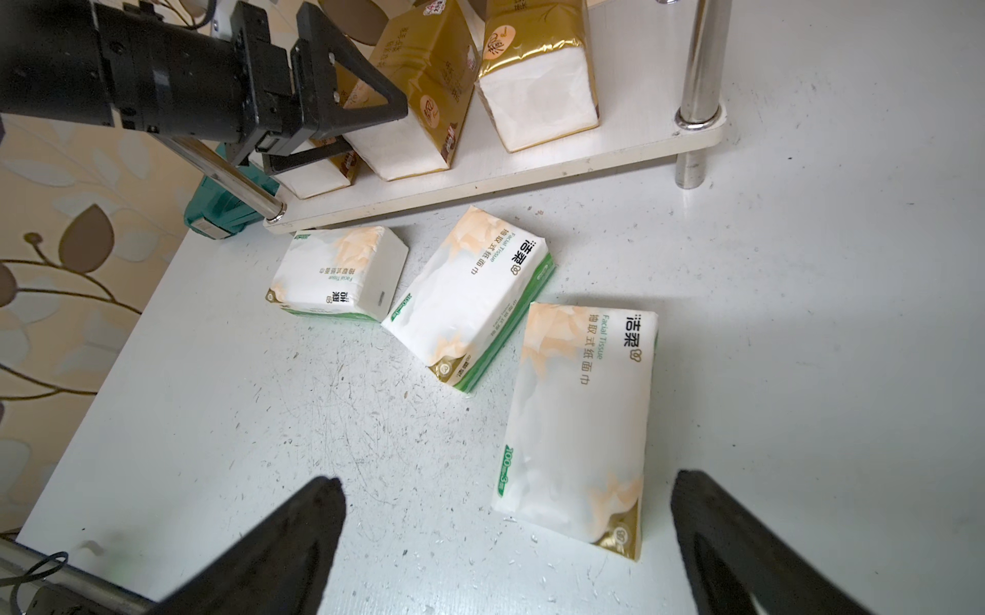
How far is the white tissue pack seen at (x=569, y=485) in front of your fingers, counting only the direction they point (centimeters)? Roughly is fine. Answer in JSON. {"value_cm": 7}
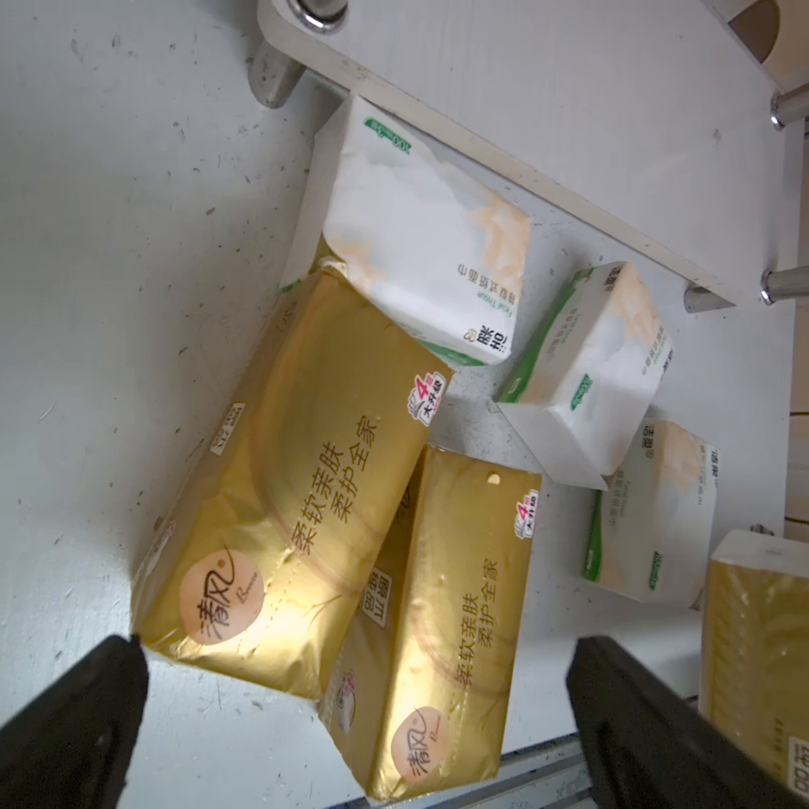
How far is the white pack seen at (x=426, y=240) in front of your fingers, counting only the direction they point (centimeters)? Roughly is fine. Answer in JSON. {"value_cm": 18}
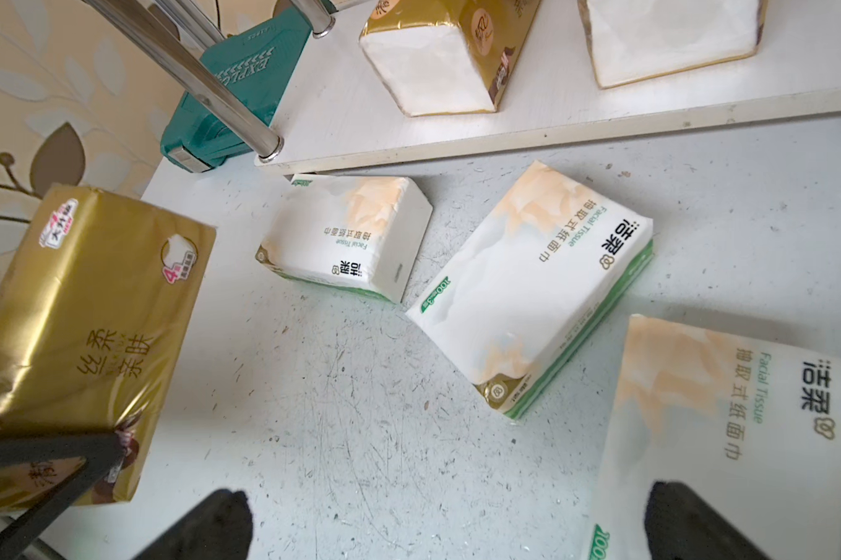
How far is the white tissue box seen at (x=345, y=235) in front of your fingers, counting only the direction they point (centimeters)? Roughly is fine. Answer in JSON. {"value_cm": 25}
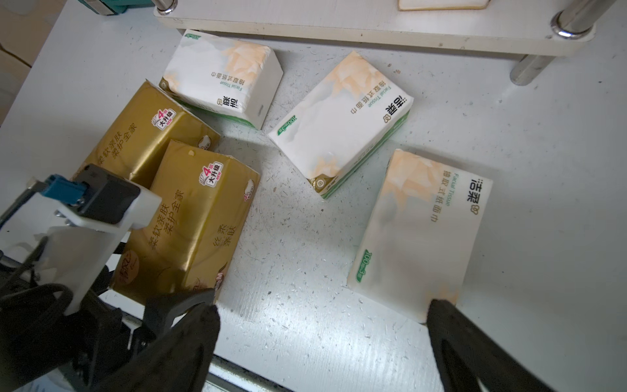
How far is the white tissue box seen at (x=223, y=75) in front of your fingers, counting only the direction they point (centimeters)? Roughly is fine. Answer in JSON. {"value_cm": 24}
